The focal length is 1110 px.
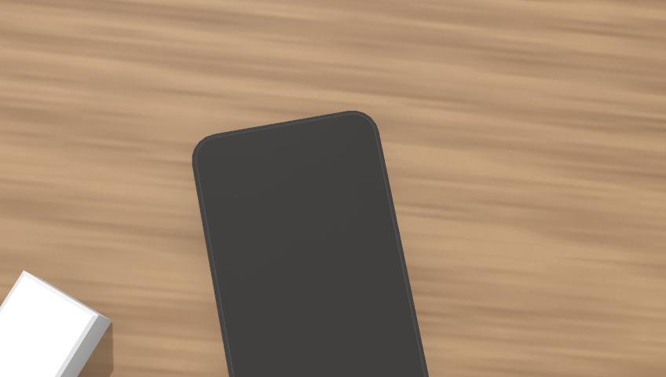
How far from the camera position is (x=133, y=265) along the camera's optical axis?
0.425m

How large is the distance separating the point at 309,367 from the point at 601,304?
0.383 feet

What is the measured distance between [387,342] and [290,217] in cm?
6.0

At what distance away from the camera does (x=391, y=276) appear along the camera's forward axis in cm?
42.1

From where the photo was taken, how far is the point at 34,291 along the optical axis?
0.385 m

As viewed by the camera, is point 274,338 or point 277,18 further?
point 277,18

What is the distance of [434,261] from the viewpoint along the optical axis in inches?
17.00

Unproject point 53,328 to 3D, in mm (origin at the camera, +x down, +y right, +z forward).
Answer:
(48, -96, 383)

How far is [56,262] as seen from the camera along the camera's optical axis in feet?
1.389

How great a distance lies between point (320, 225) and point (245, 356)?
0.187 feet

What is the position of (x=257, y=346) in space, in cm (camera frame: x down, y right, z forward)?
(5.9, -2.8, 41.4)

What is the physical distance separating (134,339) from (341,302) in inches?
3.12

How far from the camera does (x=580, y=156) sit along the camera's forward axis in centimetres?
44.3

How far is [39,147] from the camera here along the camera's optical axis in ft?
1.413

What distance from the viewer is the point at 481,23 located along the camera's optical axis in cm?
45.0

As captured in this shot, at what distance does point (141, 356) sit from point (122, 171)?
7.1cm

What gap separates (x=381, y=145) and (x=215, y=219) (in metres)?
0.070

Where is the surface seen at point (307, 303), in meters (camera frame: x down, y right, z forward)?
(0.043, -0.010, 0.418)

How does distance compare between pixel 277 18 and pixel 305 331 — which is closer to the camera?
pixel 305 331

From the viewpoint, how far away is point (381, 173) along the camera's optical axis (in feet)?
1.405
